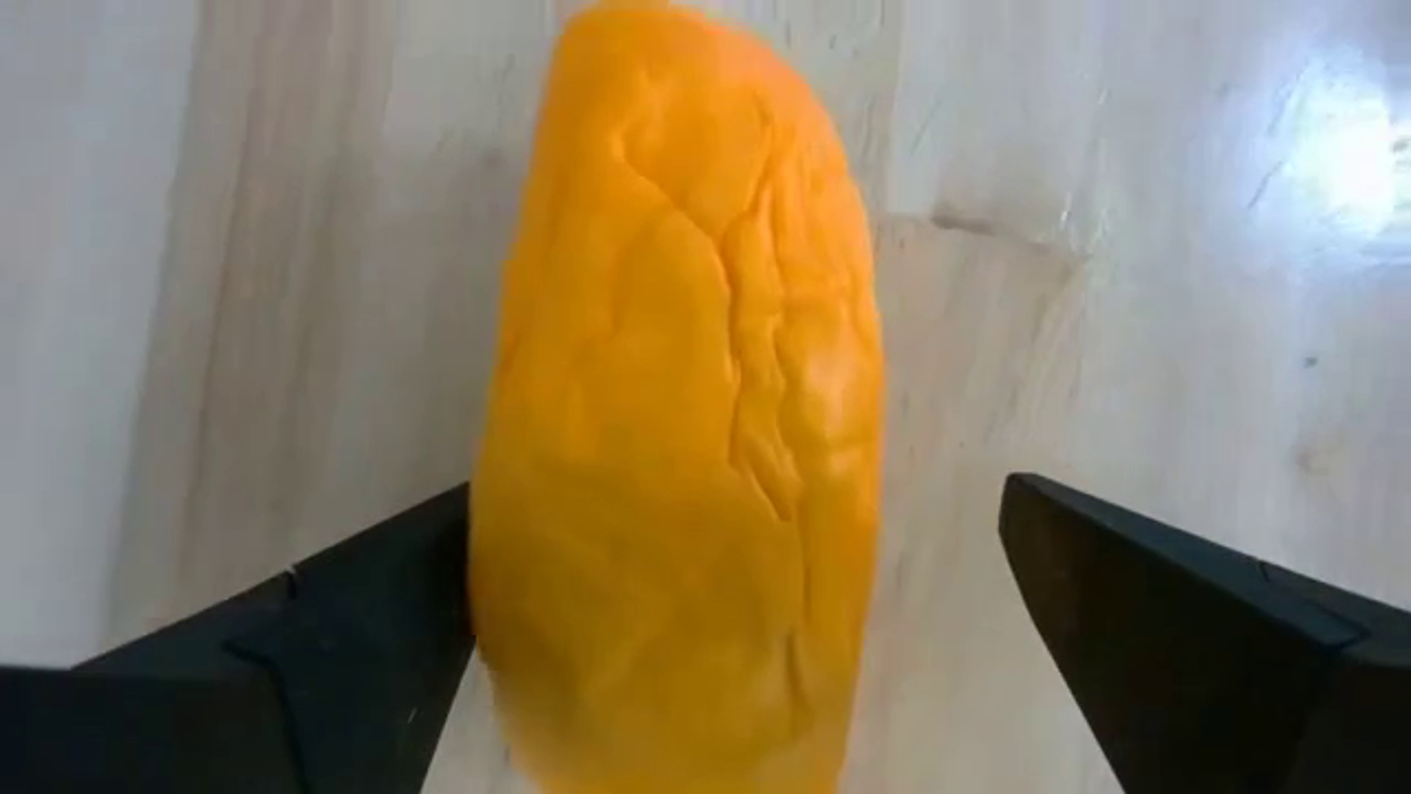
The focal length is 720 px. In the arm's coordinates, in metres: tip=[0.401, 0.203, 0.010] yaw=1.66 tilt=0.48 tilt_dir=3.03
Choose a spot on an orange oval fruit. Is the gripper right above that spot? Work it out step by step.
Orange oval fruit: at (686, 398)
Spot straight below the gripper: (770, 513)
Gap right in the picture ≈ -0.016 m
Gap up in the picture ≈ 0.014 m
Picture right, in the arm's axes = (cos(yaw), sin(yaw)) = (cos(1.66), sin(1.66)) = (-0.089, 0.996)
Picture up, in the arm's axes = (-sin(yaw), cos(yaw)) = (-0.996, -0.089)
Move = gap right * picture right + gap up * picture up = -0.016 * (-0.089, 0.996) + 0.014 * (-0.996, -0.089) = (-0.013, -0.017) m
New position = tip + move = (0.401, 0.203) + (-0.013, -0.017) = (0.388, 0.186) m
Length of the move = sqrt((-0.013)^2 + (-0.017)^2) = 0.021 m
Lined up (within 0.02 m)? 0.021 >= 0.02, so no
